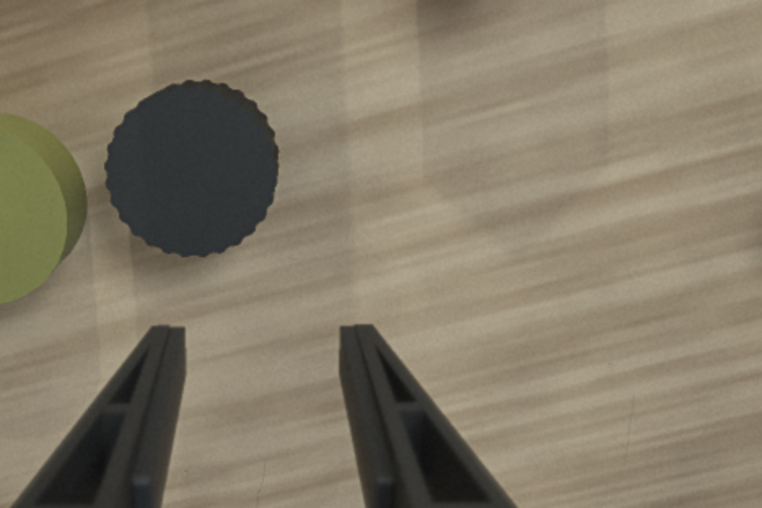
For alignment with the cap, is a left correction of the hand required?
Yes.
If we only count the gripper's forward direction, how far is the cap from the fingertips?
0.086 m.
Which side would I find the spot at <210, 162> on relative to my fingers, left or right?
Left.
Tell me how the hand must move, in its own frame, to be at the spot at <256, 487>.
Left: 0.002 m, down: 0.101 m and forward: 0.106 m.
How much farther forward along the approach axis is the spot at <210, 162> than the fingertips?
0.086 m.
